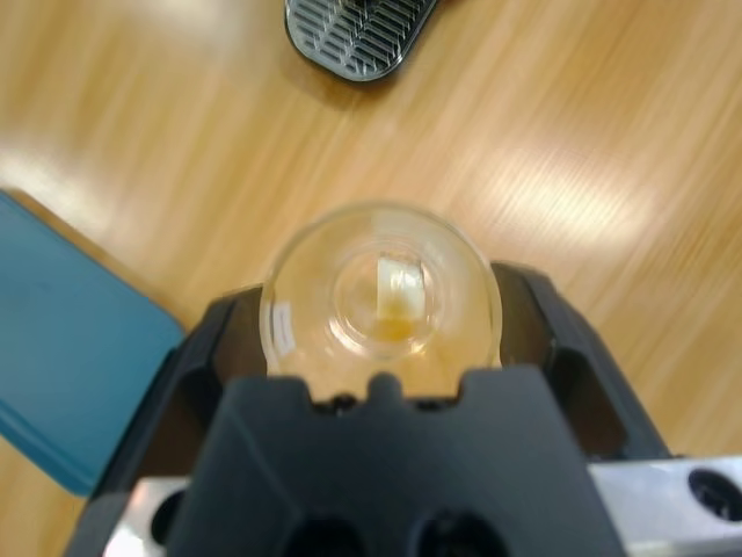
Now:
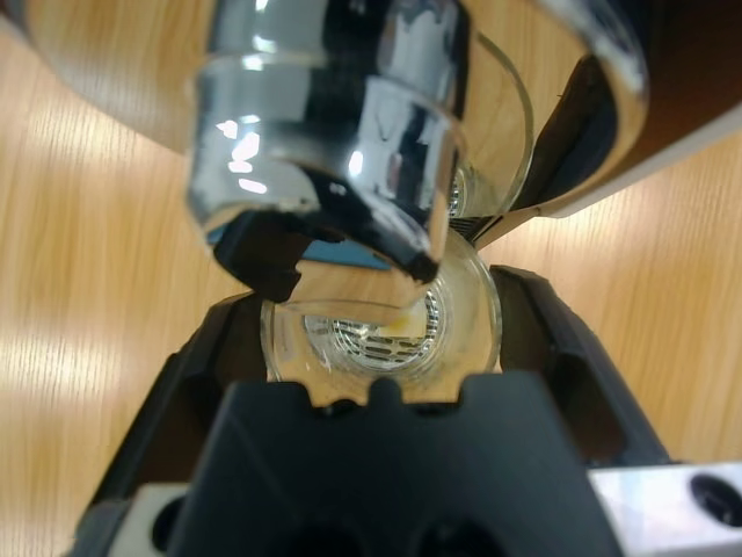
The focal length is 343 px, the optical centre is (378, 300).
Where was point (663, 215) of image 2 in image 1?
[616, 49]
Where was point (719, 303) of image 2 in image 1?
[635, 140]
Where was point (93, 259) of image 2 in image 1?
out of view
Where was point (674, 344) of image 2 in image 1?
[583, 160]
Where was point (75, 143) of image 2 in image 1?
out of view
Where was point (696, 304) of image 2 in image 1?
[615, 133]
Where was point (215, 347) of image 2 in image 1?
on the gripper
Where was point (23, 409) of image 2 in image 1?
[30, 50]
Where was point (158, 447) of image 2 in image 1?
on the gripper
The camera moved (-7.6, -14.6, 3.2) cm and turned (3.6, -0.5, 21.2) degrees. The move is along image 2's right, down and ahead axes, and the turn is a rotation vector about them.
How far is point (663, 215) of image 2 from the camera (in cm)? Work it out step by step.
Same point in image 1: (616, 49)
Lens distortion: small
With the camera's turn undone = (616, 49) rotated by (-3.6, 0.5, -21.2) degrees = (510, 14)
Disparity in y = 14 - 215 = -201 px
Pixels from centre = 14 - 300 = -286 px
Depth = (focal length * move down - pixels from centre * move ahead) / disparity = (343 * (-14.6) - (-286) * 3.2) / (-201) = (-5007.8 - (-915.2)) / (-201) = -4092.6 / (-201) = 20.4 cm
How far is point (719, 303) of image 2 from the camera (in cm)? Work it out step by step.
Same point in image 1: (635, 140)
Lens distortion: small
With the camera's turn undone = (635, 140) rotated by (-3.6, 0.5, -21.2) degrees = (561, 85)
Disparity in y = 85 - 303 = -218 px
Pixels from centre = 85 - 300 = -215 px
Depth = (focal length * move down - pixels from centre * move ahead) / disparity = (343 * (-14.6) - (-215) * 3.2) / (-218) = (-5007.8 - (-688)) / (-218) = -4319.8 / (-218) = 19.8 cm
